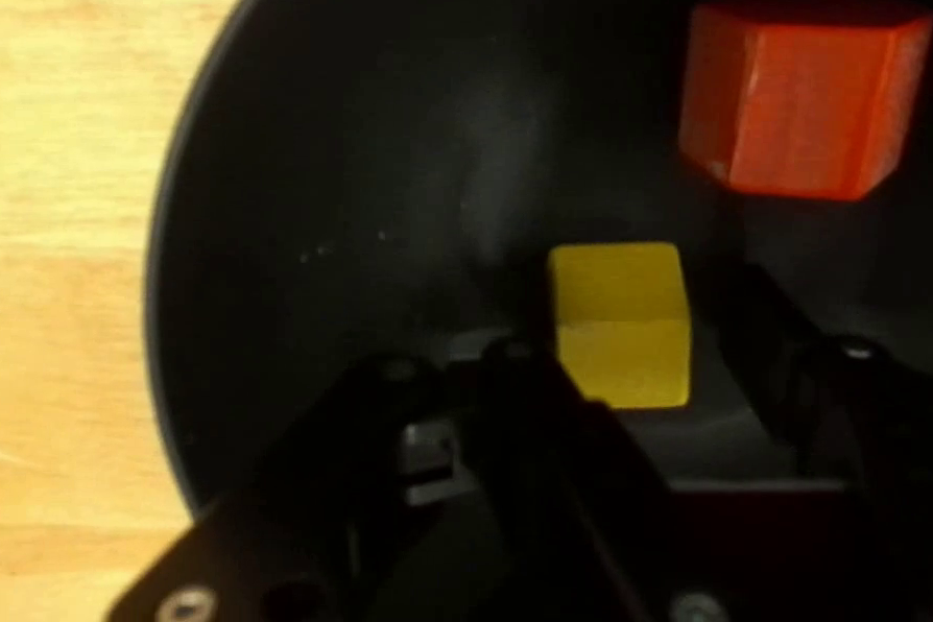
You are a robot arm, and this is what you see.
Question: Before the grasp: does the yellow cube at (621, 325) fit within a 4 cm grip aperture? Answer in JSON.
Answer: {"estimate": true}

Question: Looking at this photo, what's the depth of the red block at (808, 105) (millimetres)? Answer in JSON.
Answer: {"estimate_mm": 120}

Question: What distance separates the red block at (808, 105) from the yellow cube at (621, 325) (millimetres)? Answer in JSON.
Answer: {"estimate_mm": 49}

